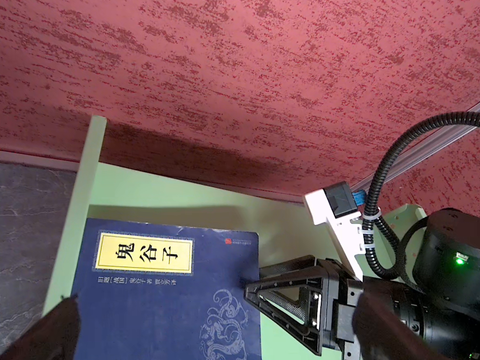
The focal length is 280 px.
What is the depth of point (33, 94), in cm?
46.5
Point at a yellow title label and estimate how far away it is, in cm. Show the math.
Position in the image: (128, 252)
Edge pixels: (98, 250), (192, 256)
Span in the image = √((192 − 98)² + (256 − 250)²) = 94 px
Physical span ≈ 9.1 cm
Depth = focal length × physical span ÷ span in the image = 280 × 9.1 ÷ 94 = 27.1 cm
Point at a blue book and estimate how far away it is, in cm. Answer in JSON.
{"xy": [169, 321], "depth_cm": 25.6}
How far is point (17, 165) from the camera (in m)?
0.542
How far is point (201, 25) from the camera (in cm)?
40.3
